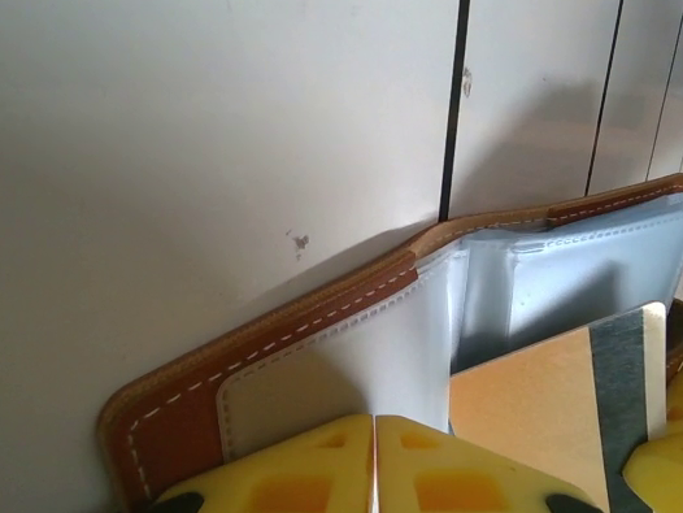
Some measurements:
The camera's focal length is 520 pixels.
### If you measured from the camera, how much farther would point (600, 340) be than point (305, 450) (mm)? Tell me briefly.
Around 37 millimetres, I think.

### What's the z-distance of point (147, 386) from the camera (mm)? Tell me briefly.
Roughly 64 millimetres from the viewpoint.

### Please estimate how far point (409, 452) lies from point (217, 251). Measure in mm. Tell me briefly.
About 40 millimetres.

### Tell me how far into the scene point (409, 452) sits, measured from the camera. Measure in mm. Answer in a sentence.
Point (409, 452) sits about 75 millimetres away.

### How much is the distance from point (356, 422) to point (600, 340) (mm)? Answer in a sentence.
My estimate is 64 millimetres.

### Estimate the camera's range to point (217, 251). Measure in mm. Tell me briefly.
Depth: 68 millimetres.

